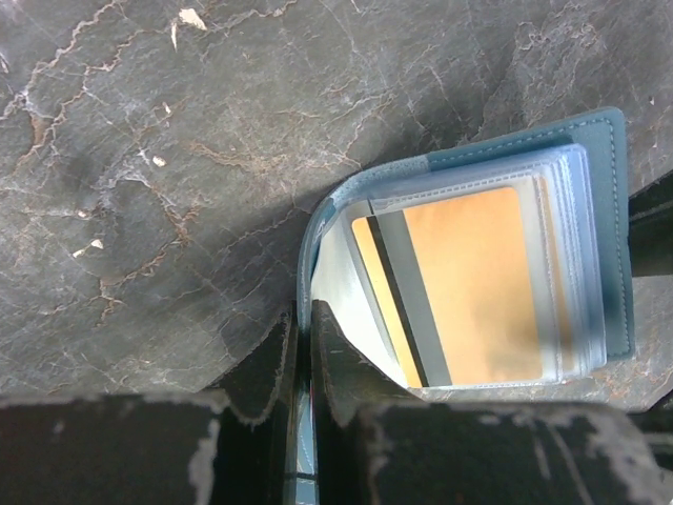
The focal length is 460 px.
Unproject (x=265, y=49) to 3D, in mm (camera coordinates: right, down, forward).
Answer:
(-22, -63, 140)

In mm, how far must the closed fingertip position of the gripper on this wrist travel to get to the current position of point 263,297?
23

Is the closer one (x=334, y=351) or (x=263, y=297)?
(x=334, y=351)

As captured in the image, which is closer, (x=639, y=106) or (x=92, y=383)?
(x=92, y=383)

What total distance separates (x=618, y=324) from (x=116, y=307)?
17.4 cm

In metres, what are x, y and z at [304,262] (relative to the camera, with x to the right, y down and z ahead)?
(-0.012, 0.004, 0.161)

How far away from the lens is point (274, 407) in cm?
6.8

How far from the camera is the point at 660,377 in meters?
0.321

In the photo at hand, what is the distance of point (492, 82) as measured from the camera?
183mm

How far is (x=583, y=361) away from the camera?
171 millimetres

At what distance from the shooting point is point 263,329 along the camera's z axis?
0.555ft

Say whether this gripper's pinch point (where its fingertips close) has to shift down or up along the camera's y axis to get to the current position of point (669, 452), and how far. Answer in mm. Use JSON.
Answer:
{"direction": "down", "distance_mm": 48}

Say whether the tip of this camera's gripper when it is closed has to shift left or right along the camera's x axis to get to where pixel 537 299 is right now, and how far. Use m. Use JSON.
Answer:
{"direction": "right", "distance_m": 0.078}

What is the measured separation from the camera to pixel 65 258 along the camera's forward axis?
13.1 cm

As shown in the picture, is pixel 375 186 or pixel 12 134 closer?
pixel 12 134

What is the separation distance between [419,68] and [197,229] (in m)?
0.098

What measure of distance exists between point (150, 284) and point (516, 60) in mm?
164

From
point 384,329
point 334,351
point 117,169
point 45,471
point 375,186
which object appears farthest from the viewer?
point 384,329

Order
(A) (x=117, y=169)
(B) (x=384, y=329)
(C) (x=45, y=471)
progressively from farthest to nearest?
1. (B) (x=384, y=329)
2. (A) (x=117, y=169)
3. (C) (x=45, y=471)

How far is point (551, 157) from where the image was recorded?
0.135 metres

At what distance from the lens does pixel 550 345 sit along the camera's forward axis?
0.168 meters

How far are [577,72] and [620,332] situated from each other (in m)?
0.112

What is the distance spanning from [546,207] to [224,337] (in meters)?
0.115

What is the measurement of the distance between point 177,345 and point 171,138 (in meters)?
0.070

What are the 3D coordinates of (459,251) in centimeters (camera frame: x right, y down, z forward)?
(4.0, 0.0, 15.2)

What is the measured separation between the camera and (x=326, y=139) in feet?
0.519

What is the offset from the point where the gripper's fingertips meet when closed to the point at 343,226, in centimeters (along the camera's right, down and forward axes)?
(1.3, -2.8, 0.9)
